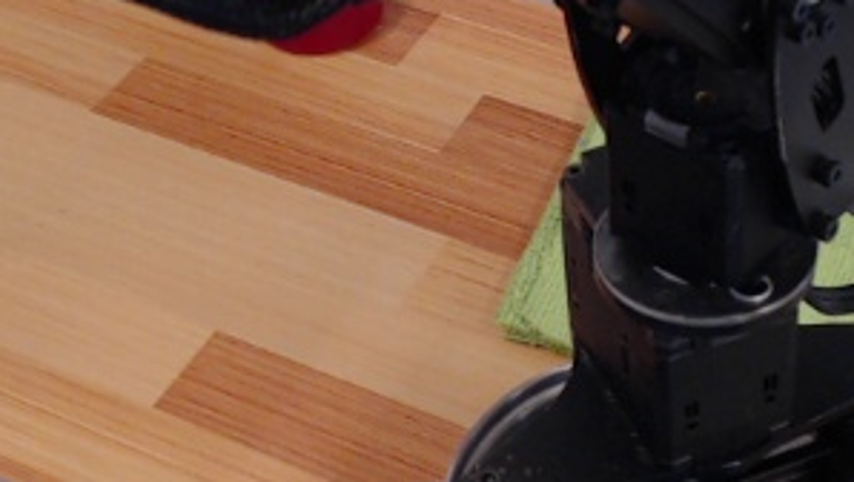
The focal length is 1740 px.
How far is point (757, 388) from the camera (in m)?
0.324
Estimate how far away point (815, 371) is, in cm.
34.7
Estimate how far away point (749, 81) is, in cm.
28.9
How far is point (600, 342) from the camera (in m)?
0.343
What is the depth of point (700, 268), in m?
0.299
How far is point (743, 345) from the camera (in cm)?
31.5
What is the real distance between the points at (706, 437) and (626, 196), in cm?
5.4
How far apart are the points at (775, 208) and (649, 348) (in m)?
0.036
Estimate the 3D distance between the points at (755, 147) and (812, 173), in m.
0.011
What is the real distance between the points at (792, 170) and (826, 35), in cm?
2.3
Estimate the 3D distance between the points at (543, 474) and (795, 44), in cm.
10.9
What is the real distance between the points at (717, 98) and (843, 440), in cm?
9.8
